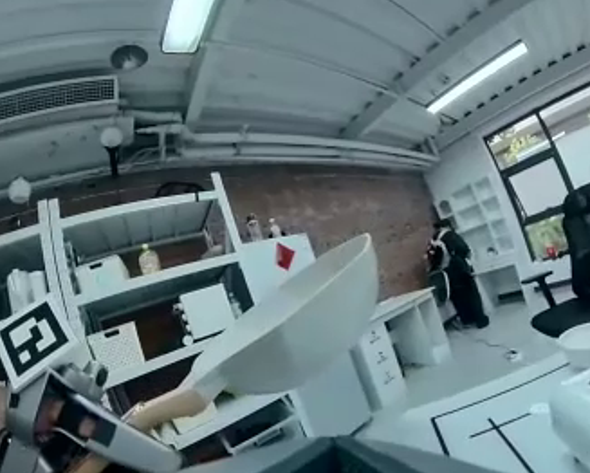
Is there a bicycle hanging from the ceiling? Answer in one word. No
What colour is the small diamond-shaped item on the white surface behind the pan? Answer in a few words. Red
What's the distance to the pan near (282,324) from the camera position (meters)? 0.22
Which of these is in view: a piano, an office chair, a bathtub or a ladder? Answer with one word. Chair
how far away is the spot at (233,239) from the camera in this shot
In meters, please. 1.67
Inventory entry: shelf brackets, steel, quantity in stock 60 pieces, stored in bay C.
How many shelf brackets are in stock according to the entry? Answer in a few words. 60 pieces
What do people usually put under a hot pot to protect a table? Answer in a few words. A trivet or heat mat
